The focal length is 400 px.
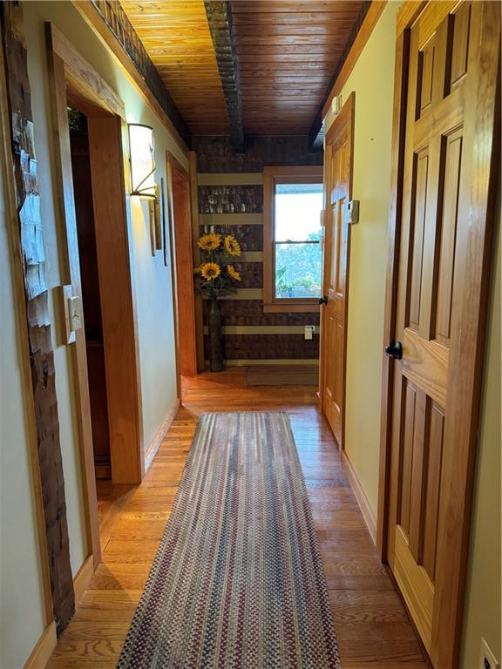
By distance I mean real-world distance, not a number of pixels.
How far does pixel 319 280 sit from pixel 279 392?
4.99 feet

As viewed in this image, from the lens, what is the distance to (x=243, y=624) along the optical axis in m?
1.44

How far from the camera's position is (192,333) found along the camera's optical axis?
15.0ft

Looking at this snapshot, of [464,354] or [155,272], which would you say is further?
[155,272]

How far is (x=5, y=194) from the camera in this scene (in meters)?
1.11

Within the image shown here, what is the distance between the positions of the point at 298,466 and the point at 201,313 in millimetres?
2551

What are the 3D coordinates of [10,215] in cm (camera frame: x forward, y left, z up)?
(113, 68, 34)

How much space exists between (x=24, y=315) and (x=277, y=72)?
2.57 meters

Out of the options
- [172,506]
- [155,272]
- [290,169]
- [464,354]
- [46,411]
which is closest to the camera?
[464,354]

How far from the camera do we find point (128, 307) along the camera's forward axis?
221 centimetres

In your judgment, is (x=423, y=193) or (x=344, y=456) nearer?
(x=423, y=193)

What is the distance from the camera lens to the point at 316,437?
2936 millimetres

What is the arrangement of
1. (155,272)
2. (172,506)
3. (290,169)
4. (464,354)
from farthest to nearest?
(290,169) > (155,272) > (172,506) > (464,354)

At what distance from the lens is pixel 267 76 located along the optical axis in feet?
9.49

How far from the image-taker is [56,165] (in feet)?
4.63

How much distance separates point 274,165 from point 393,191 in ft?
10.4

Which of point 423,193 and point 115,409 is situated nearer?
point 423,193

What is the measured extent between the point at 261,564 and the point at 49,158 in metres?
1.78

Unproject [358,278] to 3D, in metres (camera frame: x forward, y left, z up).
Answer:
(2.18, -0.59, 0.31)

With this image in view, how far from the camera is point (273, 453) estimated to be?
2697mm

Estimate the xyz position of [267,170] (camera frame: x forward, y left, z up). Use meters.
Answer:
(4.43, -0.19, 1.81)

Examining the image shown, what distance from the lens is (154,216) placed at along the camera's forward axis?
8.86 feet

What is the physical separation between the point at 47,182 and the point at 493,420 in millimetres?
1507
